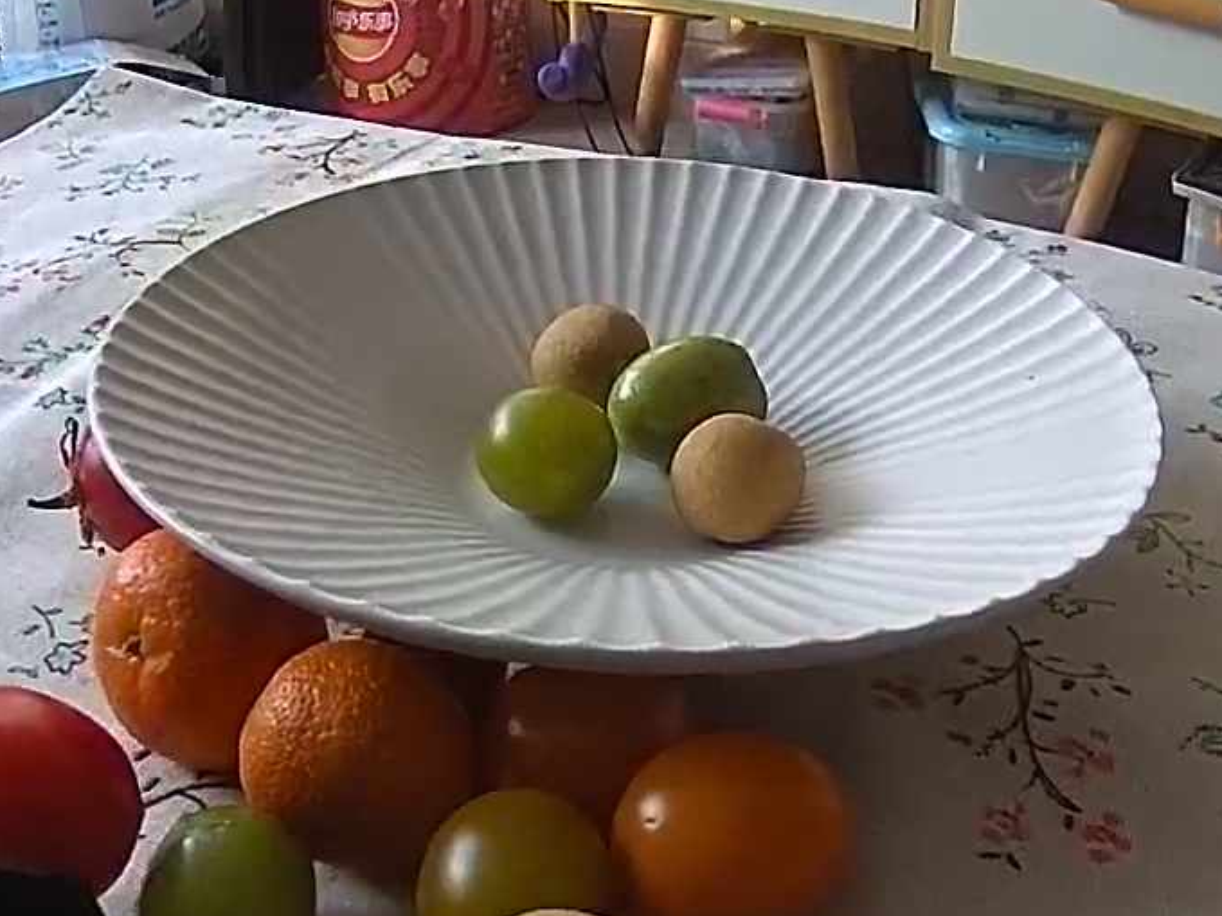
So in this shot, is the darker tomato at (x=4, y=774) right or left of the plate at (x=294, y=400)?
left
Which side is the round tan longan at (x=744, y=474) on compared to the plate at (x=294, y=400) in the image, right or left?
right
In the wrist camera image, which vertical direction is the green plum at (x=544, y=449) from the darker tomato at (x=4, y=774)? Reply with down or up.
up
